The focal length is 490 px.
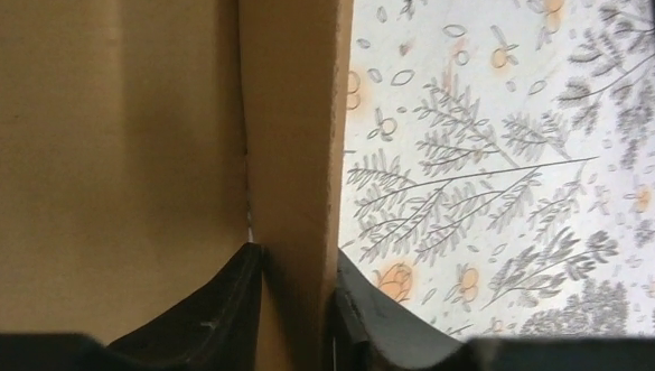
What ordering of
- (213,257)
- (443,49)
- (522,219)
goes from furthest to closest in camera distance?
(522,219)
(443,49)
(213,257)

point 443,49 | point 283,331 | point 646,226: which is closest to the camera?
point 283,331

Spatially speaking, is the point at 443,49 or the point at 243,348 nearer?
the point at 243,348

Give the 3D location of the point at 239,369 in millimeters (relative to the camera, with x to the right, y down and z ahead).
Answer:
(-18, 37, 95)

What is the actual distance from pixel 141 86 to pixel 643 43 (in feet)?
0.87

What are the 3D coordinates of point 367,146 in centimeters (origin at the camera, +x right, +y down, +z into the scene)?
(1.4, -1.4, 18.1)

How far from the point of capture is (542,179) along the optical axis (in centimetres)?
24.2

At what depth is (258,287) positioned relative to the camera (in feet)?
0.42

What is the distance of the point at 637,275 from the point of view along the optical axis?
1.016 ft

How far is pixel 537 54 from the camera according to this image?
0.23 m

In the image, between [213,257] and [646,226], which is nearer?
[213,257]

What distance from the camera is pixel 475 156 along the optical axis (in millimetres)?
214

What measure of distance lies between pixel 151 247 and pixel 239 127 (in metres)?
0.04

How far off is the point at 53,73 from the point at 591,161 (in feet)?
0.83

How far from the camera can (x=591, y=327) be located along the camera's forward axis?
11.43 inches

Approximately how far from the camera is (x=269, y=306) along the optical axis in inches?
5.48

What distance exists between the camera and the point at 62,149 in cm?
12.4

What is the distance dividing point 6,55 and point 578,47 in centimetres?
23.8

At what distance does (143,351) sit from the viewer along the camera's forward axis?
68mm

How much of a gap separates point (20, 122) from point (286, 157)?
0.07 metres

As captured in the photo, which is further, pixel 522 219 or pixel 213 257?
pixel 522 219

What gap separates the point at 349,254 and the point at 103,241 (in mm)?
89

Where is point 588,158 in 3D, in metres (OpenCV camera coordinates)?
(0.134, -0.014, 0.260)
